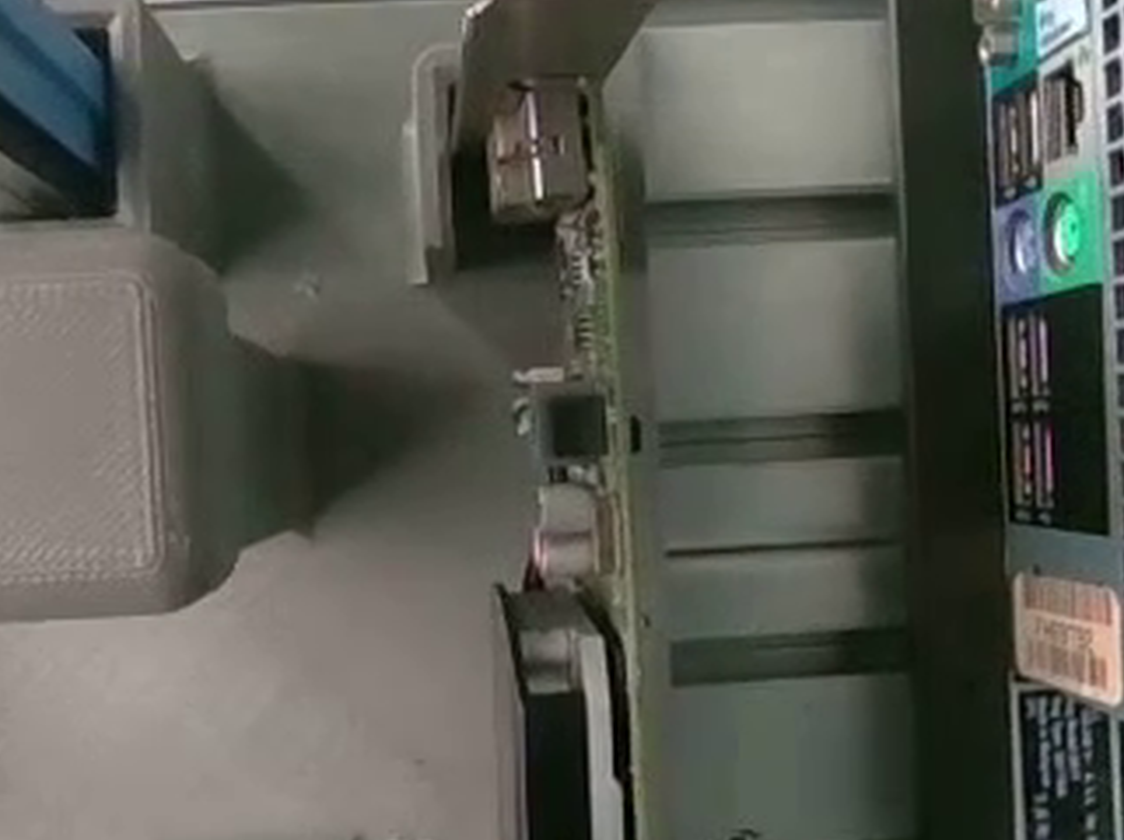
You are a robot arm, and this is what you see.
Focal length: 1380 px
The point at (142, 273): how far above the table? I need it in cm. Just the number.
14.2
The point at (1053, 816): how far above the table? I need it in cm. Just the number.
1.6
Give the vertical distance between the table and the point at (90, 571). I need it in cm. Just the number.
14.2
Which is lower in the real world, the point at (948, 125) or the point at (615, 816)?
point at (948, 125)
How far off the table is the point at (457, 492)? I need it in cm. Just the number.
0.0
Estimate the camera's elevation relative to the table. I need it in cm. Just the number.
24.6
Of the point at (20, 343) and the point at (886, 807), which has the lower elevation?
point at (886, 807)
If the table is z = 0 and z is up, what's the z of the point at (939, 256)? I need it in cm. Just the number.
1.7
